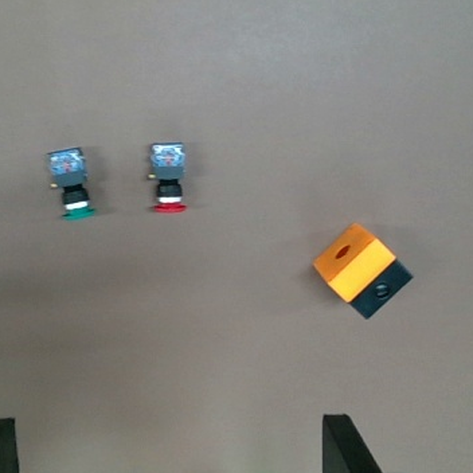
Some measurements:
The fingertips would come level with the orange block after a forward move of 15.6 in.
To bring the tool in line with the orange block, nudge it right.
